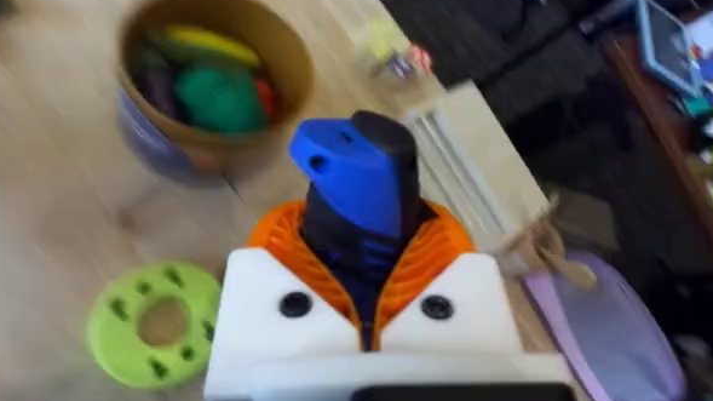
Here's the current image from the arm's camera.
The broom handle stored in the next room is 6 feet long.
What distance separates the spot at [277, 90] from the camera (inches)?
15.4 inches
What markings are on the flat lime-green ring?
Small dark green marks or cutouts
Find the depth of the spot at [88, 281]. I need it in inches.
12.4 inches
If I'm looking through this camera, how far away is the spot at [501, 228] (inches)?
19.3 inches
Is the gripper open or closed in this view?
Closed around a blue and black object
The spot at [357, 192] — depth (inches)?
5.8 inches
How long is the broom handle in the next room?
6 feet
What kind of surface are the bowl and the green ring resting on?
They are on a light wooden tabletop.
